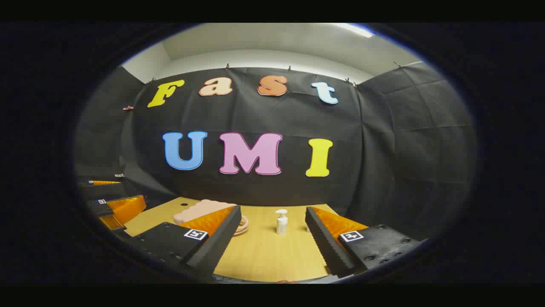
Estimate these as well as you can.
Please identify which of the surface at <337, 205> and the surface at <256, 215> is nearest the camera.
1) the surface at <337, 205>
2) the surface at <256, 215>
2
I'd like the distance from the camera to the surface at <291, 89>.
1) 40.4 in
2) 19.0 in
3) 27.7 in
3
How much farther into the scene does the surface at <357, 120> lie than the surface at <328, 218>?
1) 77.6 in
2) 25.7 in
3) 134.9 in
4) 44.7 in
2
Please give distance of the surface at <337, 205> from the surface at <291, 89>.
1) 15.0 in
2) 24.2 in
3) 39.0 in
3
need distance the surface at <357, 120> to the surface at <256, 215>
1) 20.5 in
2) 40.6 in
2
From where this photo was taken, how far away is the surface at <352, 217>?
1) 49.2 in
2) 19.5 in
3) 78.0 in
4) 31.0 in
4
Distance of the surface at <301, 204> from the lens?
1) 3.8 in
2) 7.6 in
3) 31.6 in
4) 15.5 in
3
